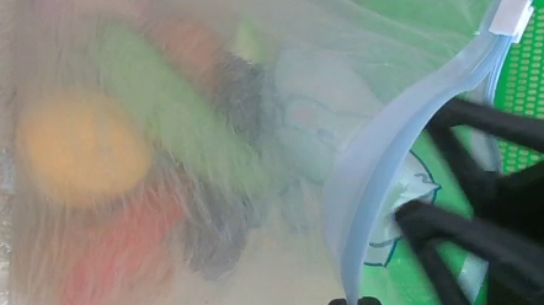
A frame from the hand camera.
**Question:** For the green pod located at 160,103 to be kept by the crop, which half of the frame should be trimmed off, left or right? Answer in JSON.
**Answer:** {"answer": "right"}

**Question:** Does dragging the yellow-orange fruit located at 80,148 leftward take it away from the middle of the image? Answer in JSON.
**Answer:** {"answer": "yes"}

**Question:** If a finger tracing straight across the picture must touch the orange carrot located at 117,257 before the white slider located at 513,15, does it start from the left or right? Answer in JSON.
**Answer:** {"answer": "left"}

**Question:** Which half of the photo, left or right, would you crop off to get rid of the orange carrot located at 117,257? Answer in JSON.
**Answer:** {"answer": "left"}

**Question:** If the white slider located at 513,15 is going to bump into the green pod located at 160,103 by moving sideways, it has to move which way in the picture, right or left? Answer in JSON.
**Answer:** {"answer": "left"}

